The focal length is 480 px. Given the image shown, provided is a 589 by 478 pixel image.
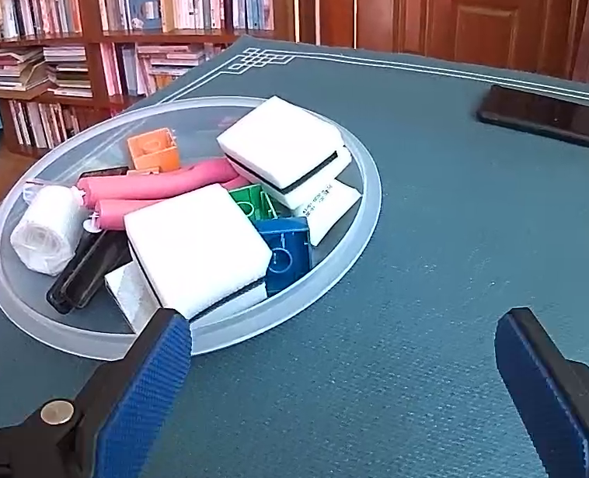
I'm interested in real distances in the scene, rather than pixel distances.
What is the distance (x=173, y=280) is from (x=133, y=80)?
5.194ft

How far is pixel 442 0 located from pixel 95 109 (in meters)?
1.284

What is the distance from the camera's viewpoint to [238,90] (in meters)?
0.453

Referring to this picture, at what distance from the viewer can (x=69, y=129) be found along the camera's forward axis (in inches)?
71.38

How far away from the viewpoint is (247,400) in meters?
0.189

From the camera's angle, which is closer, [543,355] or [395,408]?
[543,355]

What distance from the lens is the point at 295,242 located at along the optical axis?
0.714 feet

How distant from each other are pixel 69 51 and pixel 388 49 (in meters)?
1.187

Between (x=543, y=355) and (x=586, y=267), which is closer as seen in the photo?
(x=543, y=355)

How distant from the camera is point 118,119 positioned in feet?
1.065

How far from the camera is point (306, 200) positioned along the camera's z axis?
0.256m

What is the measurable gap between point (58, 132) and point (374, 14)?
1.411m

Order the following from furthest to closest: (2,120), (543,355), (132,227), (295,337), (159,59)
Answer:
(2,120)
(159,59)
(295,337)
(132,227)
(543,355)

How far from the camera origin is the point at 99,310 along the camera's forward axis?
0.229 m

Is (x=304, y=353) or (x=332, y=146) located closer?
(x=304, y=353)

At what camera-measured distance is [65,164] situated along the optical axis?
29.7 cm

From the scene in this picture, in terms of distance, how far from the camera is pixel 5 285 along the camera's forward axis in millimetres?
198

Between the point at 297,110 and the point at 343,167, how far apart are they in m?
0.042

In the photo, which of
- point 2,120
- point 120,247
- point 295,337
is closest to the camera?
point 295,337

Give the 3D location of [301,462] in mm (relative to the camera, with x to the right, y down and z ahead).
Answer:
(1, 85, 166)

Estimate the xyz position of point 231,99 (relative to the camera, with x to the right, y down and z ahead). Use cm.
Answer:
(-4.6, -9.8, 32.7)

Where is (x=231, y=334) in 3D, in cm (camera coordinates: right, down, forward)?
(-2.4, 3.6, 17.7)

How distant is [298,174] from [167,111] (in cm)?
14.4
